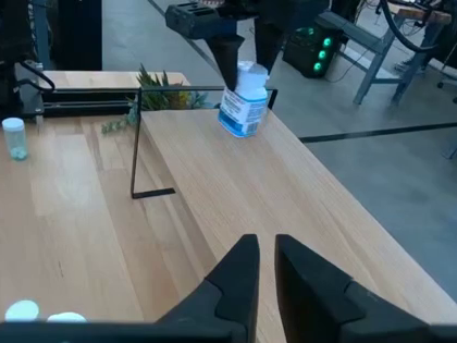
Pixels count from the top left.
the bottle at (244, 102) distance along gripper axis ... 35cm
